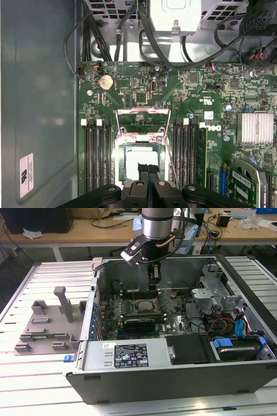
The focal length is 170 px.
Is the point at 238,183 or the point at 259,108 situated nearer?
the point at 238,183

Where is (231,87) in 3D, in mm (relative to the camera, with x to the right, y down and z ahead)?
(134, -27, 245)

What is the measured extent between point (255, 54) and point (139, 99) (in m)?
0.174

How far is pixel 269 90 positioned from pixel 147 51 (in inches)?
7.33

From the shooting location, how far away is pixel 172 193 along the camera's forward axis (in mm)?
98

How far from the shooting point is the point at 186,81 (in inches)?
9.63

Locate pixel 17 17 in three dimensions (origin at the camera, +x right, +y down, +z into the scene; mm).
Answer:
(-88, -65, 124)

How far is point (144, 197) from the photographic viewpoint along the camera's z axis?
9.6cm

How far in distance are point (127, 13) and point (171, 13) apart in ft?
0.293

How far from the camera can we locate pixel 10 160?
11.7 centimetres

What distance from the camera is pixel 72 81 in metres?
0.228

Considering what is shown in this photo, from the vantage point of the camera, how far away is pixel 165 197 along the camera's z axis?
9.3 cm

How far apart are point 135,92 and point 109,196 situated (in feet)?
0.536

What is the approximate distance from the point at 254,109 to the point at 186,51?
12.8 centimetres

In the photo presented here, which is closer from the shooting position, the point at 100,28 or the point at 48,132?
the point at 48,132

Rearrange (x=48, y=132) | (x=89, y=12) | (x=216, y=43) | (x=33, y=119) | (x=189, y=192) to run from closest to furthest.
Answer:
(x=189, y=192) → (x=33, y=119) → (x=48, y=132) → (x=89, y=12) → (x=216, y=43)

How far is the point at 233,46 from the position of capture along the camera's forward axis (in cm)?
24.6

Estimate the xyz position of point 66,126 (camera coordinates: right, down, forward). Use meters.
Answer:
(-0.088, 0.025, 0.212)

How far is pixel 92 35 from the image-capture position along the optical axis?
0.259 meters

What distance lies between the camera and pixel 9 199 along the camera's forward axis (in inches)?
4.63

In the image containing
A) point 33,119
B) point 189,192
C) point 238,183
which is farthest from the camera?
point 238,183

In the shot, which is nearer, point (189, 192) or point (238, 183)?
point (189, 192)

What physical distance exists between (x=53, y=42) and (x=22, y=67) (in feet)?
0.199
